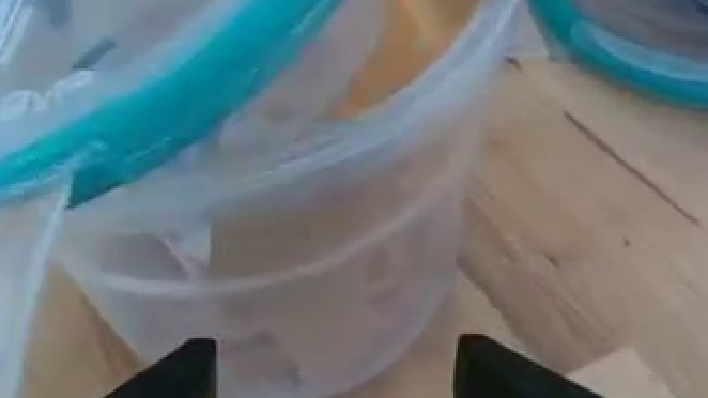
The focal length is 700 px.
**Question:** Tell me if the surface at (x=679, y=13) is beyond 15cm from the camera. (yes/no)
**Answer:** yes

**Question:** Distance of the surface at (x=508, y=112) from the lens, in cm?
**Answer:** approx. 22.4cm

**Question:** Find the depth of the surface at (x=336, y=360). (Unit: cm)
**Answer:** approx. 15.5cm

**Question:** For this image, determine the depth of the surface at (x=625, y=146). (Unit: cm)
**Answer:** approx. 20.7cm

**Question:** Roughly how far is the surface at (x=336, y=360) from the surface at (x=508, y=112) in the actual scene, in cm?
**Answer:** approx. 10.6cm

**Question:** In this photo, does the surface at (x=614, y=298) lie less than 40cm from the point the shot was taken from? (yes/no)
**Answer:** yes

